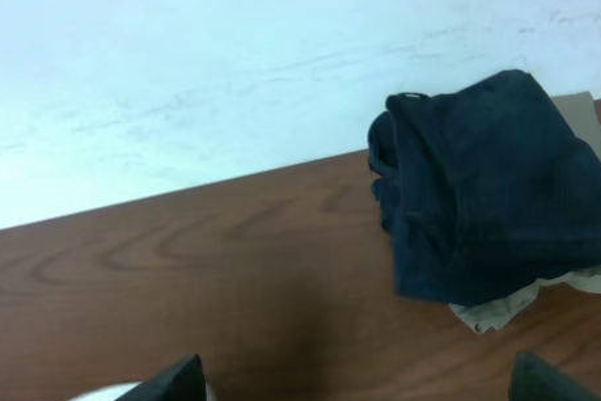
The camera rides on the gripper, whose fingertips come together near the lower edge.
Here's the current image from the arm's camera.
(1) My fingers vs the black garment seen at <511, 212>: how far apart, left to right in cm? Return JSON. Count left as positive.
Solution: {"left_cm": -15.5}
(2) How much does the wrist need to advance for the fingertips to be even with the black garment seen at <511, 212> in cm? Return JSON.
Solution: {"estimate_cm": 32.5}
